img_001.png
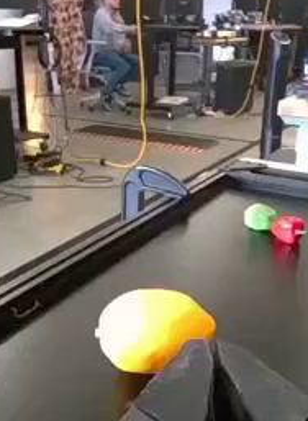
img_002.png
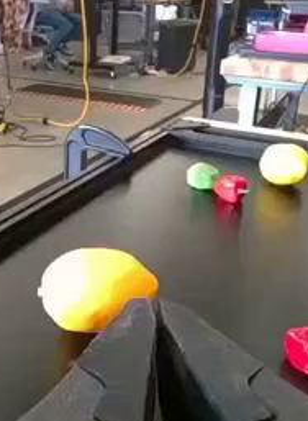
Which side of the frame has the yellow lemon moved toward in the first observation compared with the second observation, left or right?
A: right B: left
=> A
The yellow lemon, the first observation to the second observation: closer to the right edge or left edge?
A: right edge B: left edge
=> B
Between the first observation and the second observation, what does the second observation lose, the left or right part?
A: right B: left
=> B
